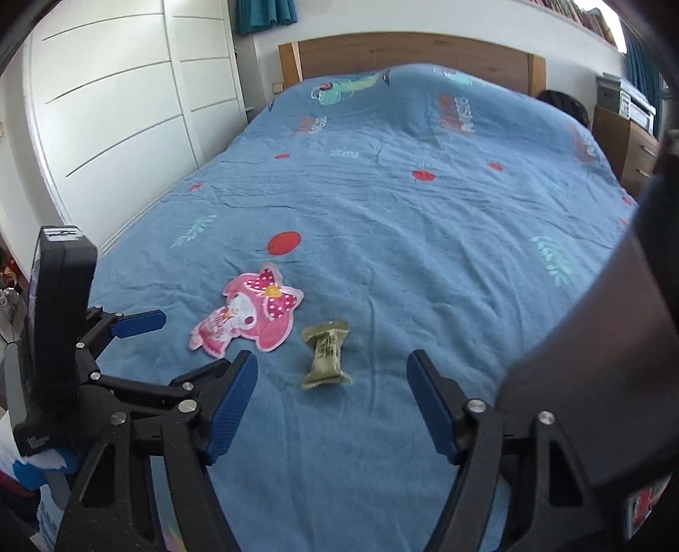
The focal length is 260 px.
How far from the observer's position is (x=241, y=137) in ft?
2.915

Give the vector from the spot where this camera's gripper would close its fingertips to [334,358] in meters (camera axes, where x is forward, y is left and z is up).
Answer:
(0.055, 0.000, -0.017)

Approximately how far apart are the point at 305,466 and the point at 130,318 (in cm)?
18.5

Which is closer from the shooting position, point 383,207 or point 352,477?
point 352,477

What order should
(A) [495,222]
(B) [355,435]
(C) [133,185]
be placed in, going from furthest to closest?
1. (C) [133,185]
2. (A) [495,222]
3. (B) [355,435]

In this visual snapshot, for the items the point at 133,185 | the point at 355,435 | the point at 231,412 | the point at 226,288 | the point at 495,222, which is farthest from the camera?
the point at 133,185

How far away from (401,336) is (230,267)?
21.2cm

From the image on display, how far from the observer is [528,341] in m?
0.185

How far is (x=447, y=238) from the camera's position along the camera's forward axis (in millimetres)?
286

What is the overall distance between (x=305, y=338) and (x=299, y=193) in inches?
11.45

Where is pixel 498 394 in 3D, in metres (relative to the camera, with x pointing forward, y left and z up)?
(0.160, -0.129, -0.086)

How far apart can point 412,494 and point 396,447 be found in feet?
0.120

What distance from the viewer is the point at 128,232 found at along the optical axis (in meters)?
0.466

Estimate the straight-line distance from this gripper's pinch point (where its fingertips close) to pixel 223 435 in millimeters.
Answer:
70

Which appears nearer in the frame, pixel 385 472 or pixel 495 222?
pixel 385 472

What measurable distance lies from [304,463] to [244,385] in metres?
0.094

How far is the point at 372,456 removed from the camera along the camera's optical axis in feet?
0.476

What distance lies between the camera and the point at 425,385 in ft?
0.307

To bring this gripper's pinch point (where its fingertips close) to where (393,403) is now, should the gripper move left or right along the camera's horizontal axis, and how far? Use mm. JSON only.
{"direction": "right", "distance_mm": 43}

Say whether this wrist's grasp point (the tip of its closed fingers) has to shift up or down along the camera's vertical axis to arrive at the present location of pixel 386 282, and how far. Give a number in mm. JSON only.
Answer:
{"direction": "up", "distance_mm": 38}

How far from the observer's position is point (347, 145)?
62.5cm

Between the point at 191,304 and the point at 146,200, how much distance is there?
2.945ft

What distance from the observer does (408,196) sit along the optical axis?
368mm

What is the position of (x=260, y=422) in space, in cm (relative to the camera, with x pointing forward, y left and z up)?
(17.0, 5.3, -10.3)

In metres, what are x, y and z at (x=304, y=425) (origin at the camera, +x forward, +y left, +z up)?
(0.167, 0.020, -0.101)

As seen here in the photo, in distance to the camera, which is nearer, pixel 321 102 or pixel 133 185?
pixel 133 185

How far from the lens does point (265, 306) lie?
0.246 m
